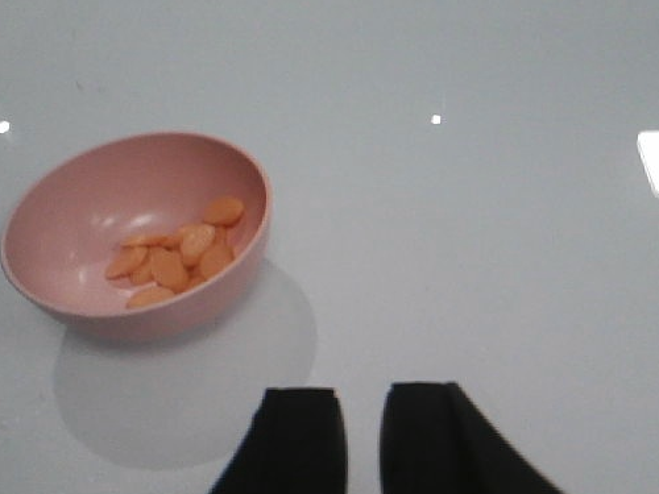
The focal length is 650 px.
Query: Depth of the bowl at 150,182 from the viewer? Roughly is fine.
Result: 15 in
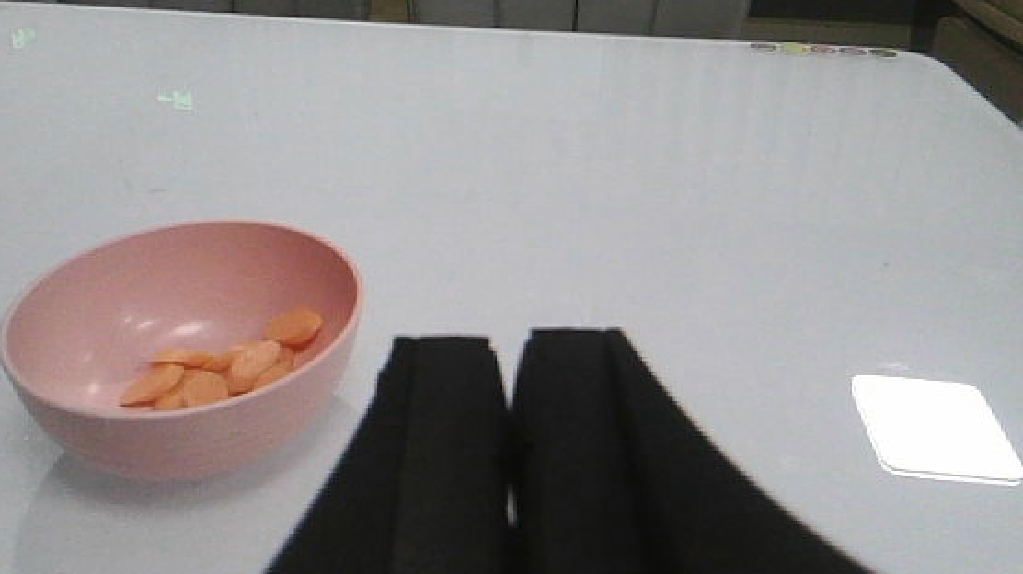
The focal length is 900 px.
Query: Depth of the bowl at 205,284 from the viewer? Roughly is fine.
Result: 16 in
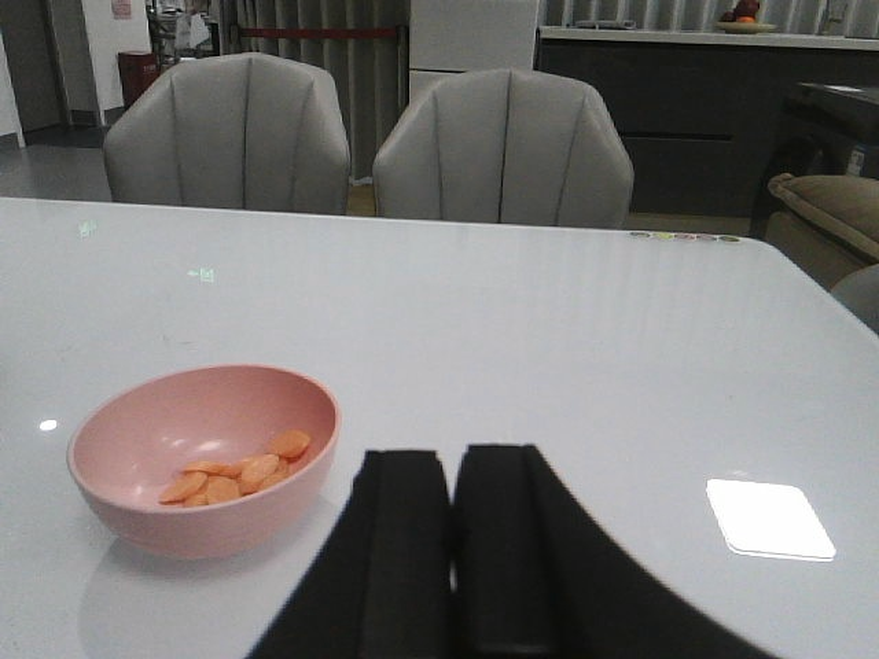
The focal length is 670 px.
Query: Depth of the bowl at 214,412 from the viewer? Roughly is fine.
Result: 16 in
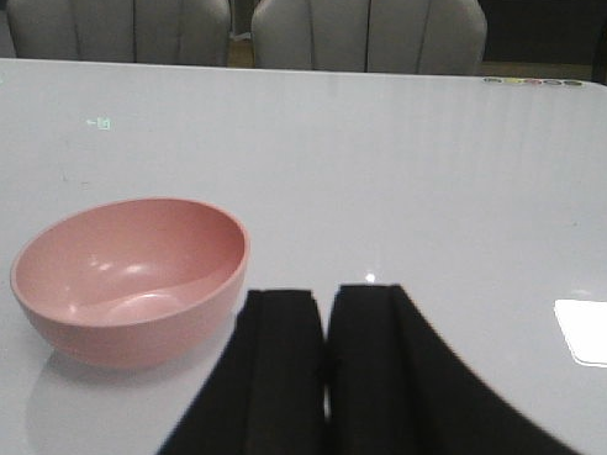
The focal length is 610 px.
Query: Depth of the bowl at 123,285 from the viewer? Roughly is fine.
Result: 16 in
